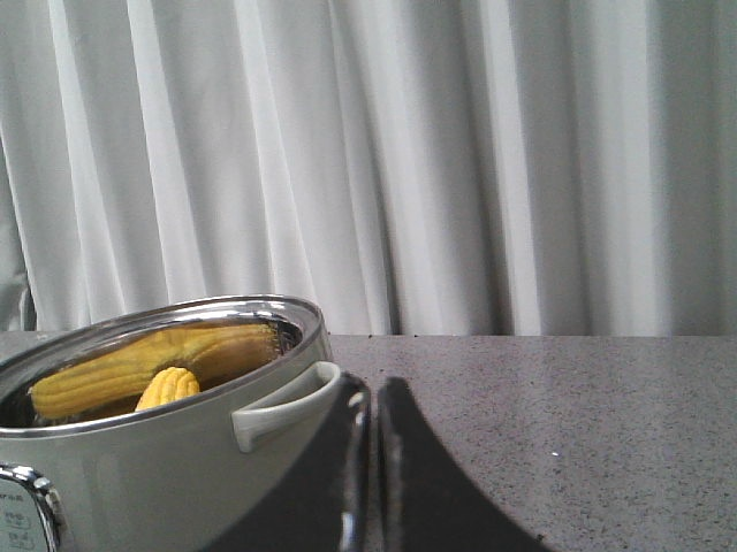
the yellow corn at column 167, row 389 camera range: 412 mm
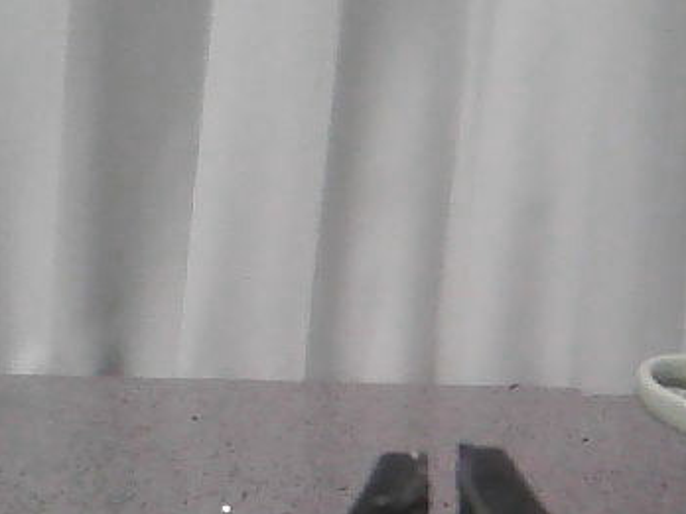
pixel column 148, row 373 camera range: 728 mm
